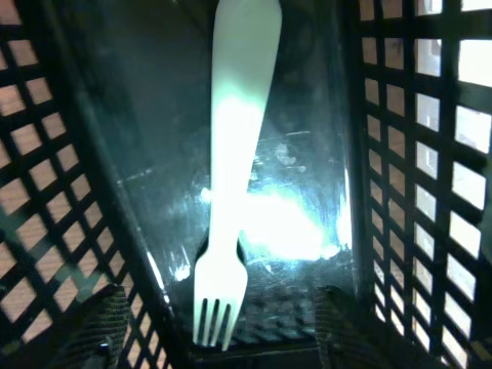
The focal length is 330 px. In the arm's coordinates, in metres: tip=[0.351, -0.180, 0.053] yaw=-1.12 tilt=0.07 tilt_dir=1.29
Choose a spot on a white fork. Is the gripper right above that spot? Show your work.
White fork: pixel (248, 18)
Where the gripper would land: (220, 215)
Gap right in the image ≈ 0.008 m
Gap up in the image ≈ 0.076 m
Image right, in the arm's axes = (cos(yaw), sin(yaw)) = (cos(-1.12), sin(-1.12)) = (0.436, -0.900)
Image up, in the arm's axes = (-sin(yaw), cos(yaw)) = (0.900, 0.436)
Move = gap right × image right + gap up × image up = 0.008 × (0.436, -0.900) + 0.076 × (0.900, 0.436) = (0.072, 0.026) m
Goal = tip + move = (0.351, -0.180) + (0.072, 0.026) = (0.423, -0.154) m
Distance to move = √(0.072² + 0.026²) = 0.077 m
Lined up (within 0.02 m)? 0.077 ≥ 0.02, so no
